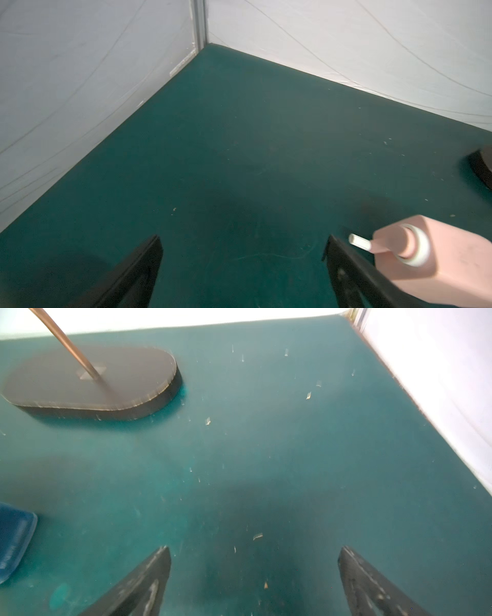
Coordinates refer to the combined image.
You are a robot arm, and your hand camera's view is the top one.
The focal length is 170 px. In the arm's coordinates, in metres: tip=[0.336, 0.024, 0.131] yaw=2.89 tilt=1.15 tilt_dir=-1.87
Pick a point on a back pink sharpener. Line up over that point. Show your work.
Back pink sharpener: pixel (439, 256)
Where the gripper would land: (232, 274)
Offset right in the image ≈ 0.173 m
Offset up in the image ≈ 0.005 m
Image right, in the arm's axes = (cos(yaw), sin(yaw)) = (cos(2.89), sin(2.89)) = (-0.969, 0.249)
Image up, in the arm's axes = (-sin(yaw), cos(yaw)) = (-0.249, -0.969)
Move = offset right · image right + offset up · image up = 0.173 · (-0.969, 0.249) + 0.005 · (-0.249, -0.969) = (-0.169, 0.038) m
Goal = tip + move = (0.336, 0.024) + (-0.169, 0.038) = (0.167, 0.062) m
Distance to move = √((-0.169)² + 0.038²) = 0.173 m
Already lined up (within 0.02 m)? 0.173 ≥ 0.02, so no
